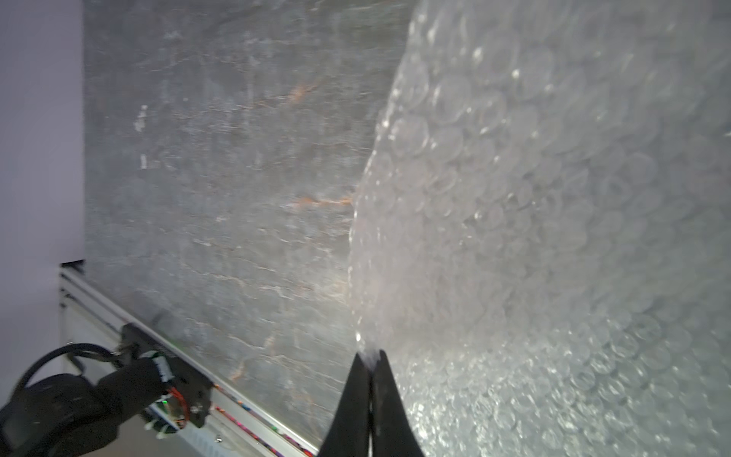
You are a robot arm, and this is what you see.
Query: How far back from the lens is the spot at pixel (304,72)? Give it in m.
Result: 0.250 m
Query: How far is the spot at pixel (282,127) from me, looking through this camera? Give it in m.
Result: 0.265 m
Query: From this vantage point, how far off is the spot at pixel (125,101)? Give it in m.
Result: 0.360 m
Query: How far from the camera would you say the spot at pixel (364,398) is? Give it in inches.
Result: 2.8 in
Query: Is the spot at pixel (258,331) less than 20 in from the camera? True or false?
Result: true
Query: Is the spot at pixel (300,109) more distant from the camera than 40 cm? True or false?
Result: false
